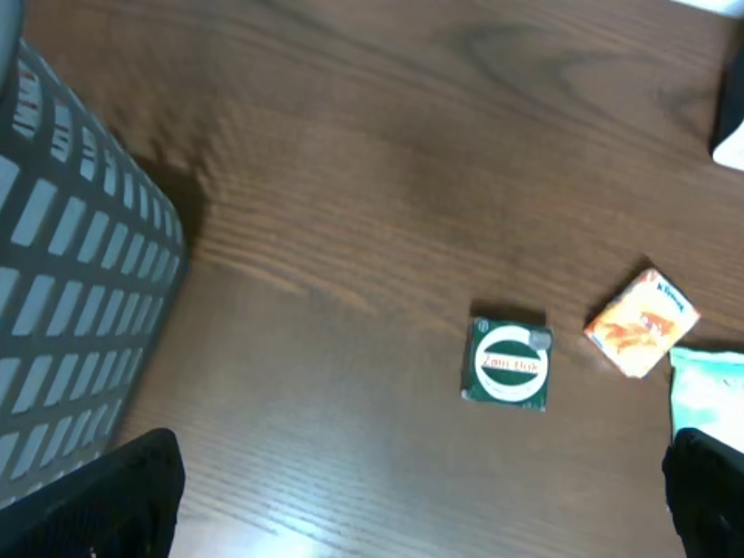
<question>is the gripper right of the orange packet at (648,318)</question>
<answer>No</answer>
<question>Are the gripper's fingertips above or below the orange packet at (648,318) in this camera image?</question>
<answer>Below</answer>
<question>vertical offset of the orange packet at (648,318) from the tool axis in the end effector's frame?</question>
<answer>12.6 centimetres down</answer>
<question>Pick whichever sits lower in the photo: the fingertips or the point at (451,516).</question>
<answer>The point at (451,516)</answer>
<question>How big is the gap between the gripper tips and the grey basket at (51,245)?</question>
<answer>20.0 centimetres</answer>
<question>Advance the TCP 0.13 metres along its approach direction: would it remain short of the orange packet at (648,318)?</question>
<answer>Yes</answer>
